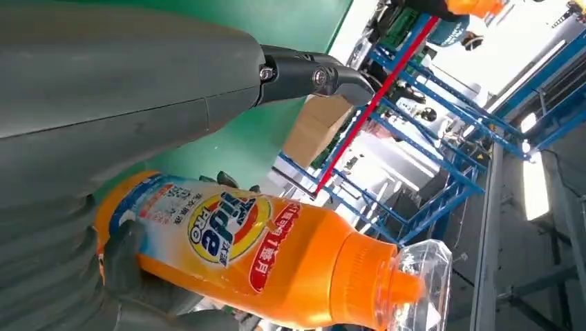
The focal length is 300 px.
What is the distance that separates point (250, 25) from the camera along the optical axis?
0.431 metres

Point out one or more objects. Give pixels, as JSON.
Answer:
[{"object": "bottle", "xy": [276, 256]}]

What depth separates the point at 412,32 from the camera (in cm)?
228.2

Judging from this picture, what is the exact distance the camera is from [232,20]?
0.389m
